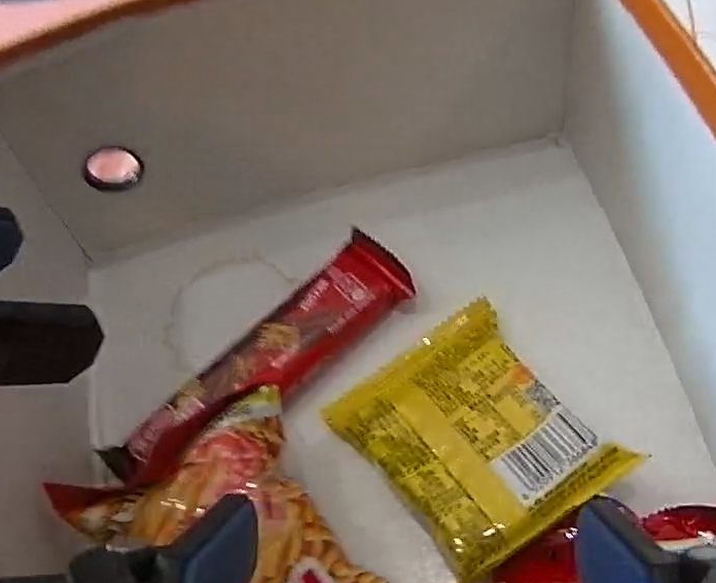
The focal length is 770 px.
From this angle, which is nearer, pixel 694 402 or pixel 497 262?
pixel 694 402

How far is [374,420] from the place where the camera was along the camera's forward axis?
0.811 feet

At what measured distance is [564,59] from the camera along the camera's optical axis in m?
0.272

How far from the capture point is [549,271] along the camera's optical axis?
27.7 centimetres

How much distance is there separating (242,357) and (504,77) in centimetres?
13.8

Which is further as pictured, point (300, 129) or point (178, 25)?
point (300, 129)

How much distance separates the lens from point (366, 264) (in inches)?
10.74

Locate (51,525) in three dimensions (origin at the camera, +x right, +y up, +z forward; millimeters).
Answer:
(-94, -69, 213)

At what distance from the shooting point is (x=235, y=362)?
260 mm

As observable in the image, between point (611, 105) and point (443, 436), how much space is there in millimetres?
122

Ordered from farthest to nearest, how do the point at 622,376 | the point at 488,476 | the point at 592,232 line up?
the point at 592,232 > the point at 622,376 > the point at 488,476

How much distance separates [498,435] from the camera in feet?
0.748

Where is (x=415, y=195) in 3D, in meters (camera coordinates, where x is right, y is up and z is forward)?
(0.022, 0.038, 0.301)

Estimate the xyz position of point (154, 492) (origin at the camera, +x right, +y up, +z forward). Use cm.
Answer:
(-5.9, -5.7, 21.1)

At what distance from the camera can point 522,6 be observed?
0.248 meters

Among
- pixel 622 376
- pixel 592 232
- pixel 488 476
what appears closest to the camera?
pixel 488 476

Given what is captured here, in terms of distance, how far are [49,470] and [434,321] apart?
0.140m

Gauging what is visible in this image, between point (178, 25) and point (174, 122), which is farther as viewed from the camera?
point (174, 122)

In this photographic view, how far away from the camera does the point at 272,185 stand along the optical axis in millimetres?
295

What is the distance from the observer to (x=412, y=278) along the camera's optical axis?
28.3 centimetres

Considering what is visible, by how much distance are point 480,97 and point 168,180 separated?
120 mm

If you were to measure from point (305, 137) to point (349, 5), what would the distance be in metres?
0.058

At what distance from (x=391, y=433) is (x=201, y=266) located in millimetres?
107
